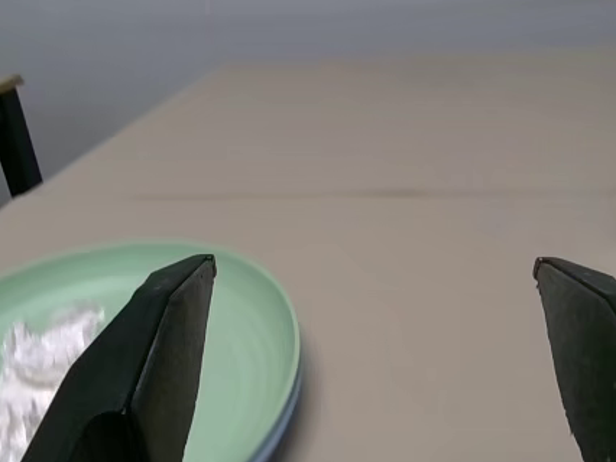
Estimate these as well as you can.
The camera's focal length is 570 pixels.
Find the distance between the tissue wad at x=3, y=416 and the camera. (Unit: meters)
0.206 meters
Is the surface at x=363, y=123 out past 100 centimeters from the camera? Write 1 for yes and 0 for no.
0
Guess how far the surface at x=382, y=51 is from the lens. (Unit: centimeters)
136.0 centimeters
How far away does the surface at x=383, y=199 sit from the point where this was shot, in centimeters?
44.3 centimeters
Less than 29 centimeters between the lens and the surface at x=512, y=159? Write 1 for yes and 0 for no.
0
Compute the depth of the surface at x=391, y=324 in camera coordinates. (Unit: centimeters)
30.0 centimeters
